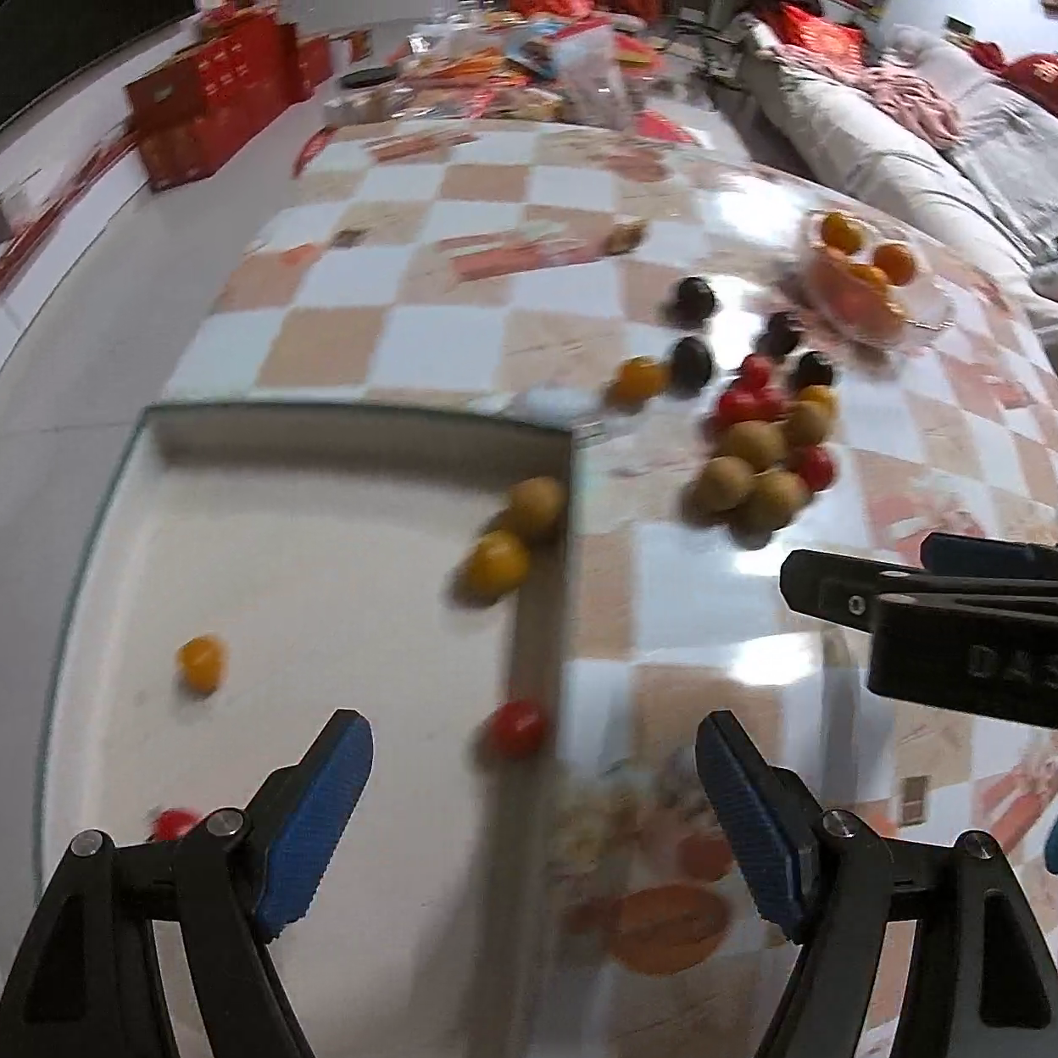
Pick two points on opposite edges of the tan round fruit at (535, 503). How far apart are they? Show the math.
Actual size ≈ 2.5 cm
Edges: (530, 541), (539, 476)
Apparent size = √((539 - 530)² + (541 - 476)²) = 66 px
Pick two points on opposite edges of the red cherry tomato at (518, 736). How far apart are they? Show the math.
Actual size ≈ 2.0 cm
Edges: (518, 700), (518, 758)
Apparent size = 758 - 700 = 58 px
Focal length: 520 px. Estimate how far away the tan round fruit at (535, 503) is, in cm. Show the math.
Distance from the camera = focal length · actual size / apparent size = 520 · 2.5 / 66 = 19.7 cm
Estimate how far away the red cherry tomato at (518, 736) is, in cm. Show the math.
Distance from the camera = focal length · actual size / apparent size = 520 · 2.0 / 58 = 17.9 cm
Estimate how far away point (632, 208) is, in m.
0.31
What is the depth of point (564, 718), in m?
0.17
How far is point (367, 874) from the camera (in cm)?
16.5
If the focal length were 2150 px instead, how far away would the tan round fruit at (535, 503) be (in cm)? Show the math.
Distance from the camera = focal length · actual size / apparent size = 2150 · 2.5 / 66 = 81.4 cm
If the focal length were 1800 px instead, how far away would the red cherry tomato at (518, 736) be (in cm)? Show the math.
Distance from the camera = focal length · actual size / apparent size = 1800 · 2.0 / 58 = 62.1 cm
